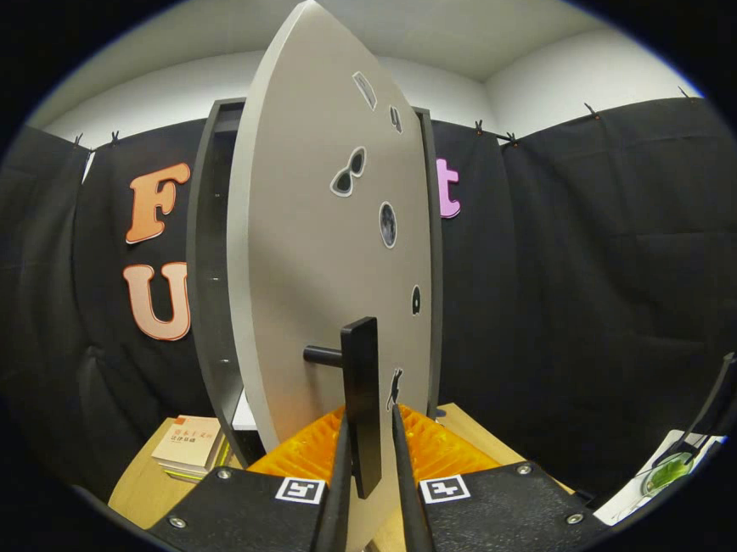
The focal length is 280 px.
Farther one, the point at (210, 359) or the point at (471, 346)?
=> the point at (471, 346)
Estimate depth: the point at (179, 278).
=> 70.7cm
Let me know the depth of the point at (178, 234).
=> 70.4cm
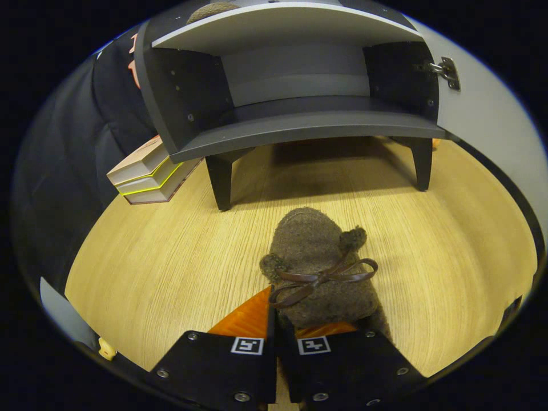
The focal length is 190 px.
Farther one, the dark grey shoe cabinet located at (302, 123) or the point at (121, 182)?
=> the point at (121, 182)
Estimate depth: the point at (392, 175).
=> 27.7cm
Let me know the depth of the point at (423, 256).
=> 15.2cm
